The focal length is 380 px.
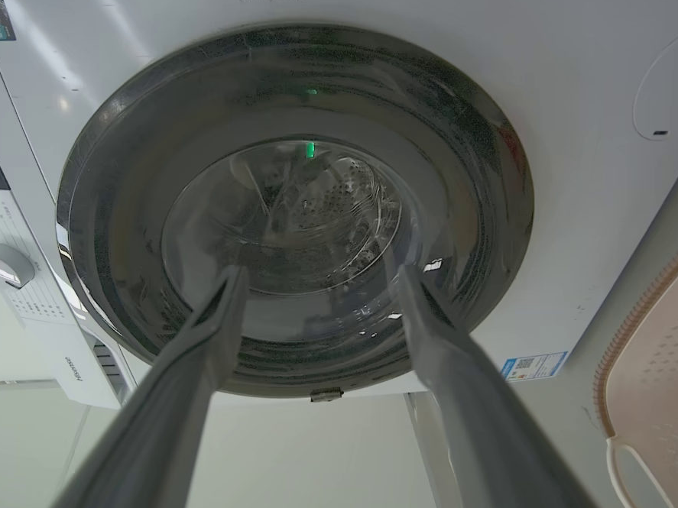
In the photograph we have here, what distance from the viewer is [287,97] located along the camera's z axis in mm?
289

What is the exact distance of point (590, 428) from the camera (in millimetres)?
623

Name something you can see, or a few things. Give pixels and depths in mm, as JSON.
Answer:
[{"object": "basket", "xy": [672, 327], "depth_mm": 385}]

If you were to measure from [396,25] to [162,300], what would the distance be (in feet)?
1.202

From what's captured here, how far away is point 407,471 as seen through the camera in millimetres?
1264

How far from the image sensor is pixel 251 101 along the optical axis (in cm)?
28.4

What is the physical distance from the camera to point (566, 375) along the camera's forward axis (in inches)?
27.11

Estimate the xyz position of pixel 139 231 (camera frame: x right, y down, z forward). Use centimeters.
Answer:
(-19.5, -2.2, 35.6)

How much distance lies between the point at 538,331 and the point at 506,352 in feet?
0.187

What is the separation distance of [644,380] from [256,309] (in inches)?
18.56

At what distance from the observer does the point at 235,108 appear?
0.287 m

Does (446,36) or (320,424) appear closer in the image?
(446,36)

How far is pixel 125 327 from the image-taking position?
0.423m

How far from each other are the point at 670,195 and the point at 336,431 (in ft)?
3.915

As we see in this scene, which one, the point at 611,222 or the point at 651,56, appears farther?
the point at 611,222

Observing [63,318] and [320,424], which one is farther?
[320,424]

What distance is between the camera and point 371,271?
516mm

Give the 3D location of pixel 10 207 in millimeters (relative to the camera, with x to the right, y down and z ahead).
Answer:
(-357, -51, 380)
